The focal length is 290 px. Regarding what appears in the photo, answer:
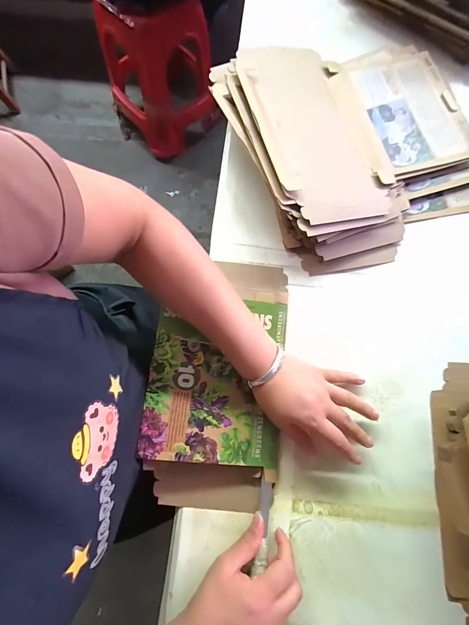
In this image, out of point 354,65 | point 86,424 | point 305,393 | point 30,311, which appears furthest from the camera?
point 354,65

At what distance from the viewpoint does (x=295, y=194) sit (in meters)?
0.377

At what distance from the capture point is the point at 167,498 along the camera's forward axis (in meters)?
0.359

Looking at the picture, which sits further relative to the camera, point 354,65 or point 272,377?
point 354,65

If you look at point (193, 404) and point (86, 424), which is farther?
point (193, 404)

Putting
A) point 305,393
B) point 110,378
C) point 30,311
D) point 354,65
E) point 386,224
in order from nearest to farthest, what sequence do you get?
point 30,311
point 110,378
point 305,393
point 386,224
point 354,65

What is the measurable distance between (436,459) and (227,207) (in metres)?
0.449

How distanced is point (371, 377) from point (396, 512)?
0.534 ft

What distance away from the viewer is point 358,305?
16.73 inches

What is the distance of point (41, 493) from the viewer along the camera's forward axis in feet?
0.595

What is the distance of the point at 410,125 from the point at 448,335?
32.8 centimetres

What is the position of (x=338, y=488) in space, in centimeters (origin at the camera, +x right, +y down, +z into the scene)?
(13.2, 22.2, 36.9)

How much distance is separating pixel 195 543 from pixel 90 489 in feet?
0.680

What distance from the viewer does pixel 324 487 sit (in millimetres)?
369

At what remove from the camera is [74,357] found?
22.3 centimetres

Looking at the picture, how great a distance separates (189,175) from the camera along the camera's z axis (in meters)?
1.217

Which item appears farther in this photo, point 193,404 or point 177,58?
point 177,58

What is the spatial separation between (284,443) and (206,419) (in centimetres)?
10.6

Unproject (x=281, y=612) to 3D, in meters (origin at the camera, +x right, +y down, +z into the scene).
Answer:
(0.048, 0.304, 0.294)

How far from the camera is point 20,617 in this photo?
0.178m

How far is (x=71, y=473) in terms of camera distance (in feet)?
0.665

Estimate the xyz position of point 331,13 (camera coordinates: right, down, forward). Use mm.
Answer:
(182, -563, 550)

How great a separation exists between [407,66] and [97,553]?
0.745 meters
